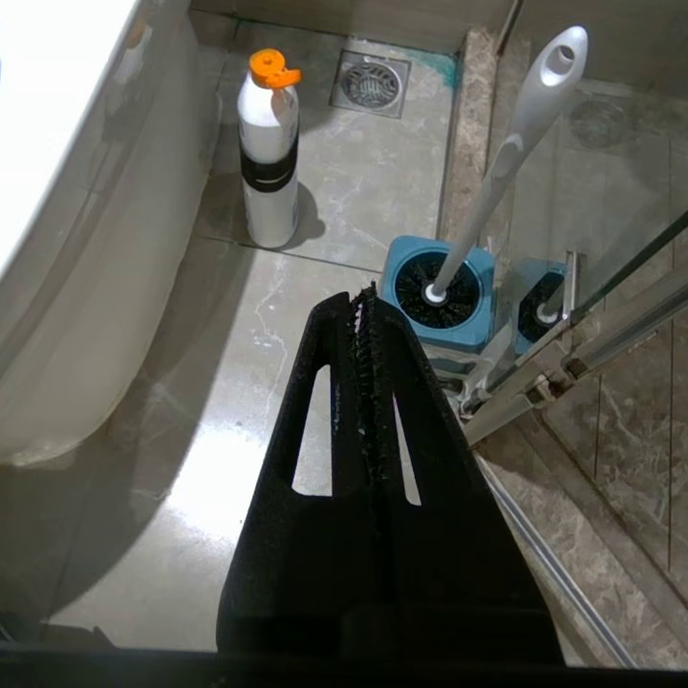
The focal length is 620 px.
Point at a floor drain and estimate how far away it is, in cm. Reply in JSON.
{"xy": [371, 85], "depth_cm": 84.6}
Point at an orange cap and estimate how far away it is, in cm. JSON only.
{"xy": [268, 67], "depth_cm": 51.1}
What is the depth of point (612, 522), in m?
0.626
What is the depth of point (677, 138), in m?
0.292
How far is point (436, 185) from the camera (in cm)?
80.4
